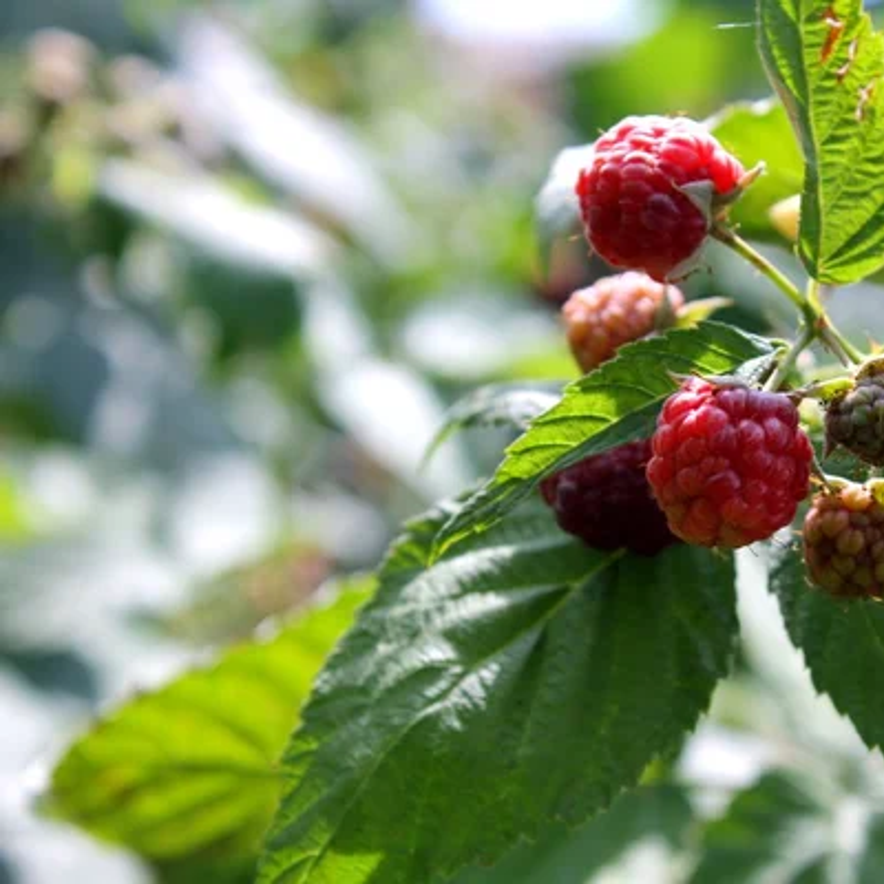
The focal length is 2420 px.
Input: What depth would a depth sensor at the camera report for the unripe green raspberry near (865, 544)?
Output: 26.3 centimetres
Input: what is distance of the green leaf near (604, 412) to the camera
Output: 26.5 centimetres
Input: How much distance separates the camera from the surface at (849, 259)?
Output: 28.1 centimetres
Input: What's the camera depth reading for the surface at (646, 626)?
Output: 29.7 centimetres
